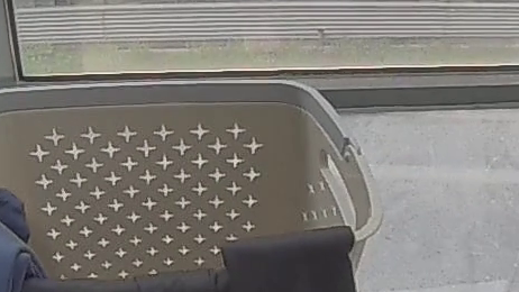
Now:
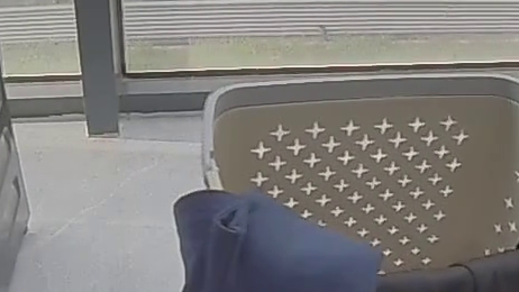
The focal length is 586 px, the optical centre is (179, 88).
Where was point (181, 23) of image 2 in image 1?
[72, 28]
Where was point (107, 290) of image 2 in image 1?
out of view
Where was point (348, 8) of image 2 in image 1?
[240, 12]
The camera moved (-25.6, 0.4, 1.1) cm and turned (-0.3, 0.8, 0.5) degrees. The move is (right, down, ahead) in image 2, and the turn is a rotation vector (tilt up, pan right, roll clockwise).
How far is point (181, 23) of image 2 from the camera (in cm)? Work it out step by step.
Same point in image 1: (72, 28)
Lens distortion: small
Without the rotation = (72, 28) rotated by (0.3, -0.8, -0.5) degrees = (63, 26)
Parallax in x = 63 − 181 = -118 px
Pixels from centre = 63 − 179 = -116 px
Depth = (focal length × move right − pixels from centre × move ahead) / parallax = (586 × (-25.6) − (-116) × 1.1) / (-118) = (-15001.6 − (-127.6)) / (-118) = -14874 / (-118) = 126.1 cm
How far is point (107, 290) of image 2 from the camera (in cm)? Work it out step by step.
Same point in image 1: out of view, so can't triangulate
Estimated depth ≈ 81.9 cm
